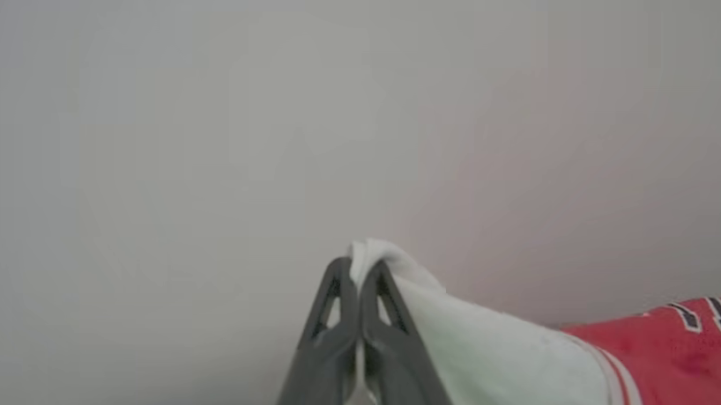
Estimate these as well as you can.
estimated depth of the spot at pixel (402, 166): 28.6 centimetres
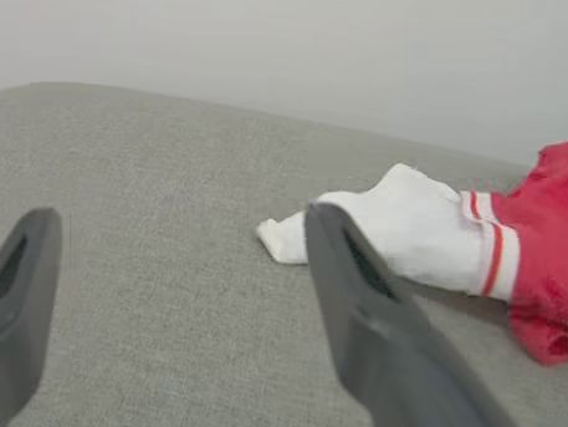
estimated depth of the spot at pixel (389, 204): 34.9 centimetres
